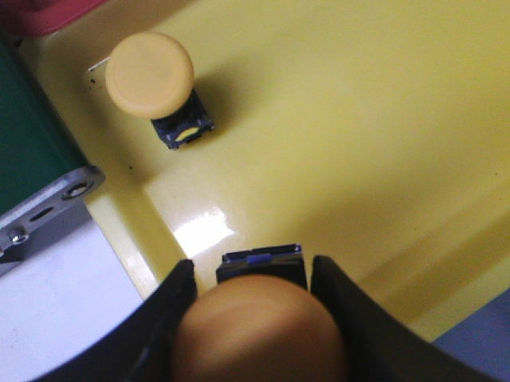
Say the yellow tray seen at <358, 146> is blown rightward. Does it drift toward the middle or the edge of the image?
the edge

If this photo were rotated a quarter turn anticlockwise, which part would the yellow tray seen at <358, 146> end up in, bottom or top?
top

